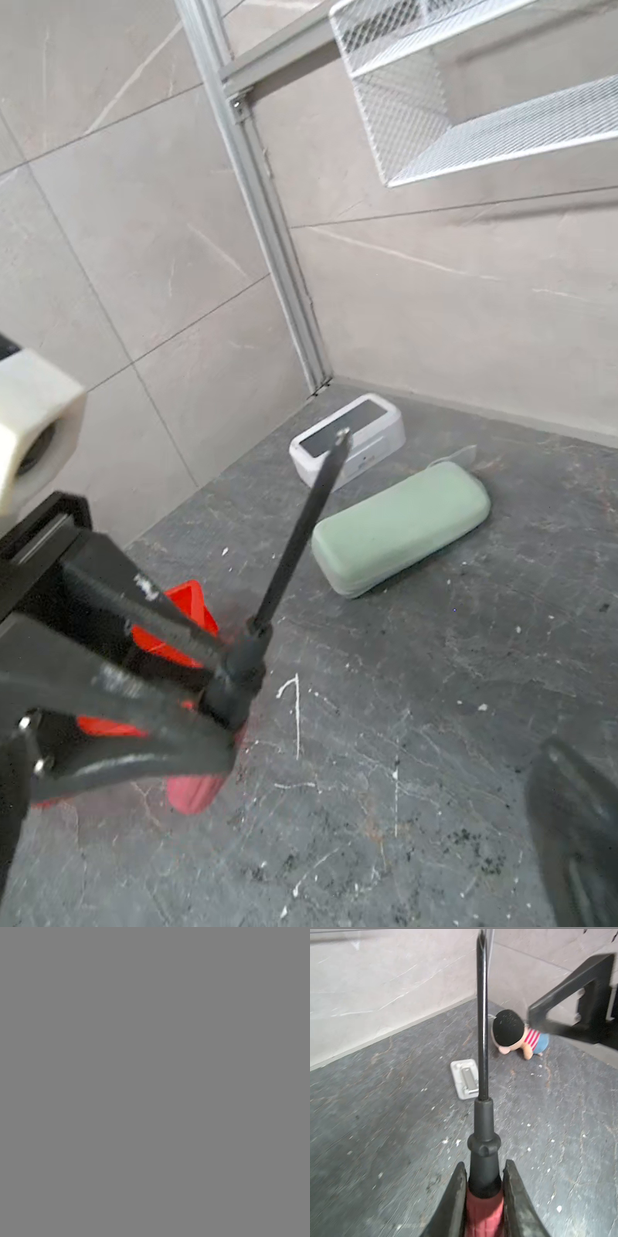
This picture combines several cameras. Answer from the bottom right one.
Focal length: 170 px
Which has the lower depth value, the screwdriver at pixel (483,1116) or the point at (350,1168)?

the screwdriver at pixel (483,1116)

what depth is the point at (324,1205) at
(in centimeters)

about 28.6 cm

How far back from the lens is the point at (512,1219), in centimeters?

about 6.1 cm

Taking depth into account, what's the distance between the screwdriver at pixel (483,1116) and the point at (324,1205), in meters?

about 0.334 m

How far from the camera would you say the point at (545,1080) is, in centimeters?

about 45.1 cm

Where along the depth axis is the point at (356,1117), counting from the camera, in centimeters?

about 37.3 cm

